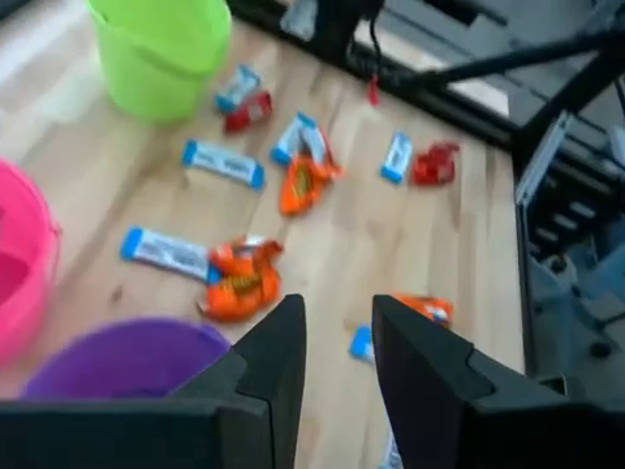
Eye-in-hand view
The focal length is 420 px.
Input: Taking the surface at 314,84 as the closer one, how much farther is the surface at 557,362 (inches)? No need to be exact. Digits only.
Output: 37
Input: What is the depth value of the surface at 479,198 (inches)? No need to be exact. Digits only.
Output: 25
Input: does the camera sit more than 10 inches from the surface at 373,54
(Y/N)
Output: Y
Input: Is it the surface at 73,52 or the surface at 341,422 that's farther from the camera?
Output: surface at 73,52
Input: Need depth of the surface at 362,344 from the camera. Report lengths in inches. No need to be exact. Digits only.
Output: 17
